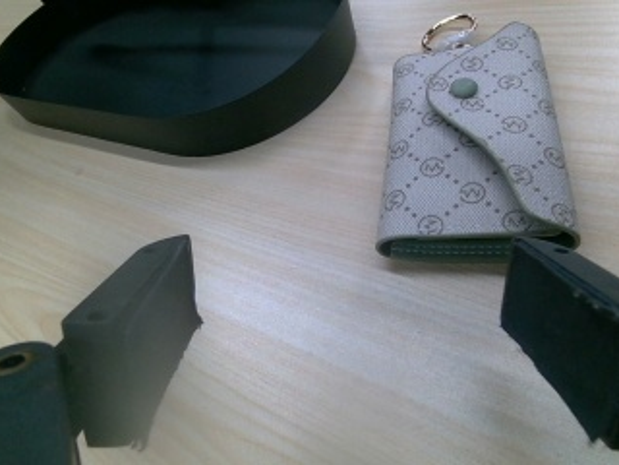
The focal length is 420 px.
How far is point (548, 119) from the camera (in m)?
0.152
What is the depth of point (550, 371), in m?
0.081
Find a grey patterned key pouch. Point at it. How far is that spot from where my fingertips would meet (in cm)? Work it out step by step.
Where the fingertips would meet: at (344, 256), depth ≈ 11.2 cm
Grey patterned key pouch: at (478, 188), depth ≈ 14.6 cm
Forward = object depth - fingertip depth = 14.6 - 11.2 = 3.4 cm
Right of the fingertips ≈ 4.9 cm
Down from the fingertips ≈ -2.1 cm
Distance = √(forward² + right² + down²) = √(3.4² + 4.9² + (-2.1)²) = 6.3 cm
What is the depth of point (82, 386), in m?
0.065
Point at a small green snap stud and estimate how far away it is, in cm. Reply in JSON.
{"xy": [463, 88], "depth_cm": 16.3}
